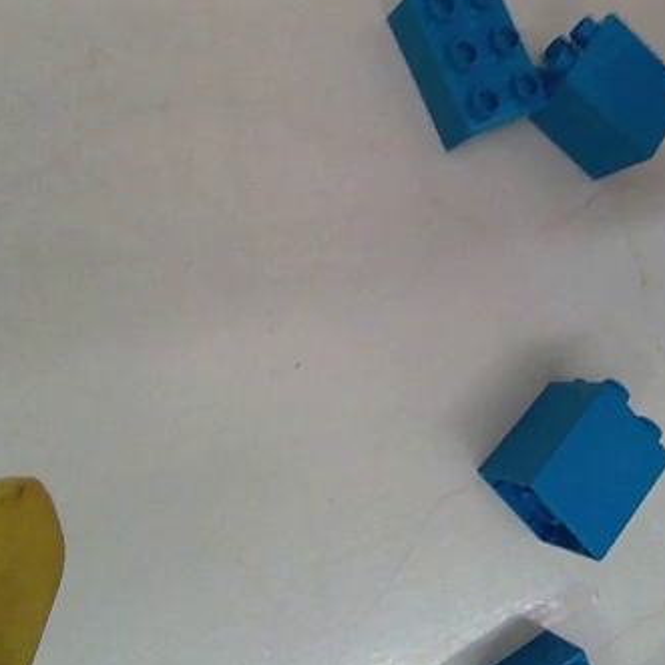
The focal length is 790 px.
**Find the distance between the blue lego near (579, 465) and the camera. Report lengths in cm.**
21.9 centimetres.

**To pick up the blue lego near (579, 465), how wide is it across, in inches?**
1.6 inches.

